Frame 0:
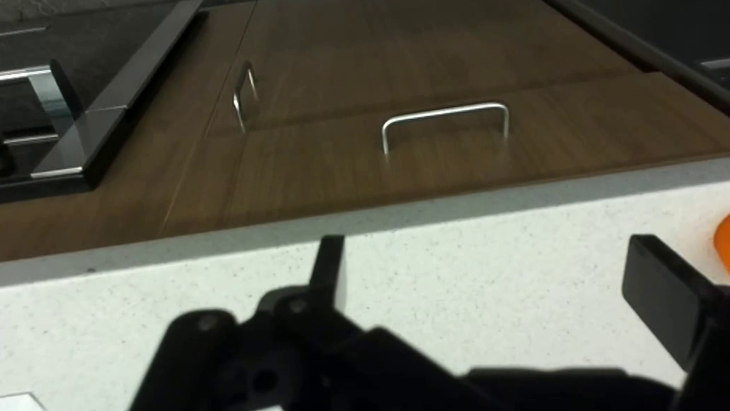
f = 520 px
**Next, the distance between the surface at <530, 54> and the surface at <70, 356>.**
517 millimetres.

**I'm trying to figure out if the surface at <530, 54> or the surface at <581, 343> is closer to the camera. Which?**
The surface at <581, 343>.

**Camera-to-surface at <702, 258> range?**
376 millimetres.

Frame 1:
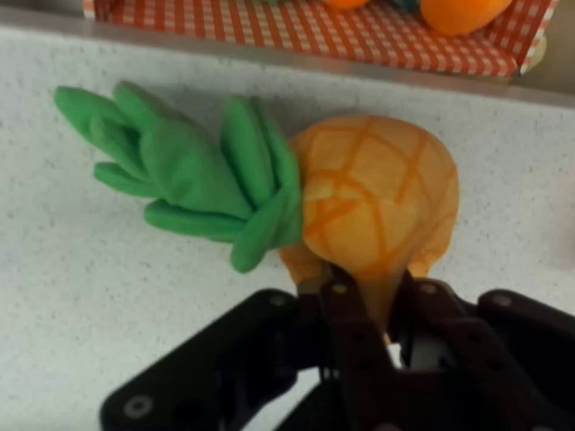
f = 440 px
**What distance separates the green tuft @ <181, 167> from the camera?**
137 millimetres.

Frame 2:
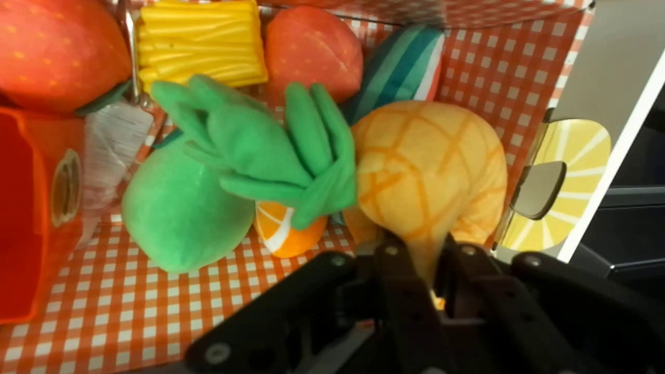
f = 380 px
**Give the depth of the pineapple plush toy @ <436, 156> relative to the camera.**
142 millimetres.

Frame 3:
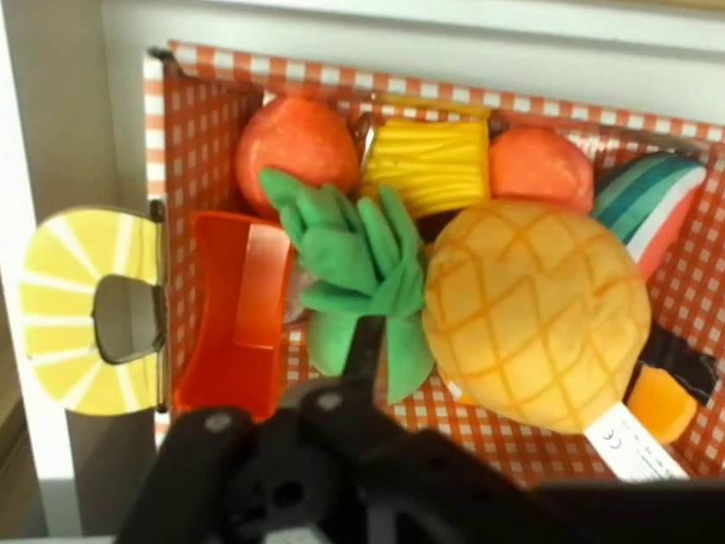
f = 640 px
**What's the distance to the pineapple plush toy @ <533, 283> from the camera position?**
238 millimetres.

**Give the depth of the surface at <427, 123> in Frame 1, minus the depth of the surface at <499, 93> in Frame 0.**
-290 millimetres.

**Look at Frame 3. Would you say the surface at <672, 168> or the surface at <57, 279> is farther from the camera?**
The surface at <672, 168>.

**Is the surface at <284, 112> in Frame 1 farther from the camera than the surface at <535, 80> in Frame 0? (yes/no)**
No.

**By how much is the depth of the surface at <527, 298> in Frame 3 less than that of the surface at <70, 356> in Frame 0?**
139 millimetres.

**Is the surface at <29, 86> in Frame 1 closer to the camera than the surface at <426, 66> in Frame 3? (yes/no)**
Yes.

